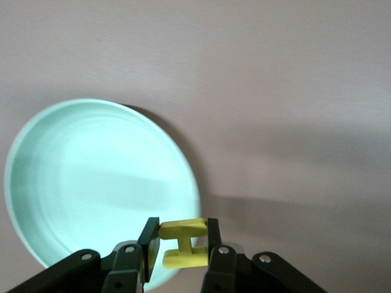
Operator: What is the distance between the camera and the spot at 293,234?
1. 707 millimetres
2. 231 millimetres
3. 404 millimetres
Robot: 2.
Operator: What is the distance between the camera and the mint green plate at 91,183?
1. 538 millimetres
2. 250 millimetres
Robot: 2.
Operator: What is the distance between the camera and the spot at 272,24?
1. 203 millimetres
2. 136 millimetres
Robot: 1.
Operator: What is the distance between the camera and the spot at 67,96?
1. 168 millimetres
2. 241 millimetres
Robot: 2.
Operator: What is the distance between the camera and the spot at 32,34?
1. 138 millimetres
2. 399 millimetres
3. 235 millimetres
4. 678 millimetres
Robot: 3.
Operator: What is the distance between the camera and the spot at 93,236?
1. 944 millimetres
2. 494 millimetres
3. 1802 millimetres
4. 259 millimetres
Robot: 4.
